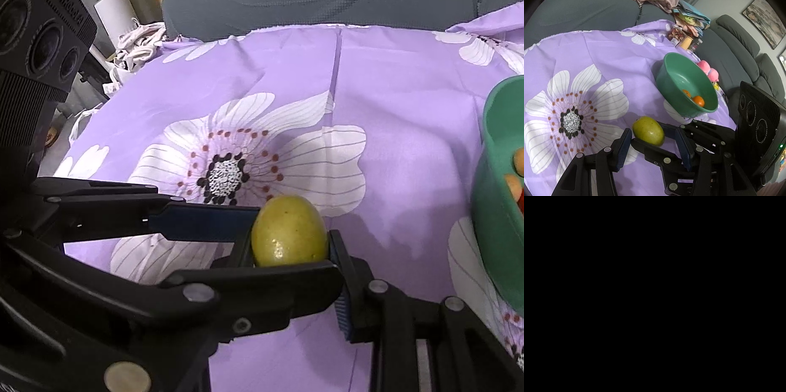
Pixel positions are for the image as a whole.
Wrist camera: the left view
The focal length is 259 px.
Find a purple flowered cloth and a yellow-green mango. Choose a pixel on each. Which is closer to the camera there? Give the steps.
Purple flowered cloth: pixel (396, 100), depth ~ 25.2 cm
Yellow-green mango: pixel (289, 232), depth ~ 9.9 cm
Comparison: 9.9 < 25.2
Answer: yellow-green mango
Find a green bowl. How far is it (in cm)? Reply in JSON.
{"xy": [501, 234], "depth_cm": 10.0}
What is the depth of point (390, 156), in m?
0.184
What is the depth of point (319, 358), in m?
0.123
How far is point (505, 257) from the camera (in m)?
0.099
